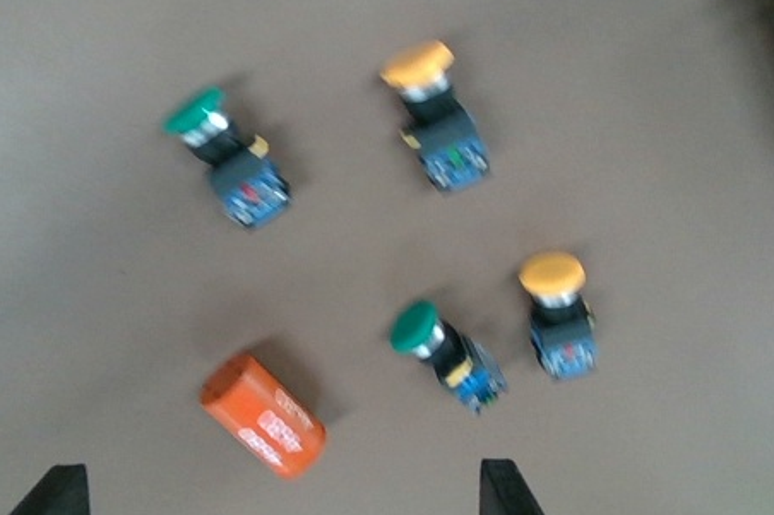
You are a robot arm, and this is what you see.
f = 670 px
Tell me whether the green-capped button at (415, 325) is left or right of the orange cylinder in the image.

Right

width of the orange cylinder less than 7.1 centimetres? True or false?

True

